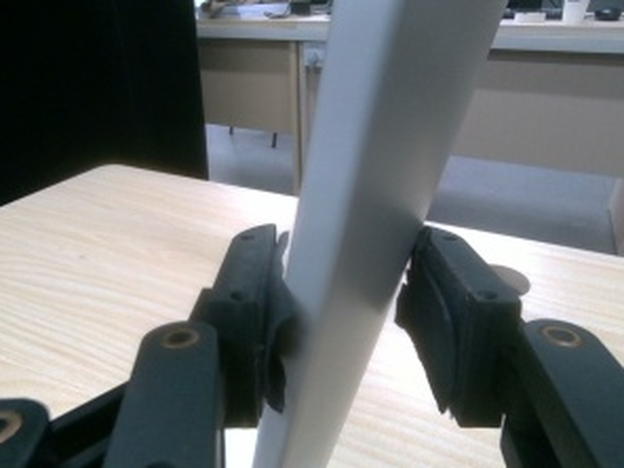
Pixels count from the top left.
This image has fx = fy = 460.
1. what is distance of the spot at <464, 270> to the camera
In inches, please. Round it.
About 3 in
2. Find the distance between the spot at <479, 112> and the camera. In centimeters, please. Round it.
About 150 cm
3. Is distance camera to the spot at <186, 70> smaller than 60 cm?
No
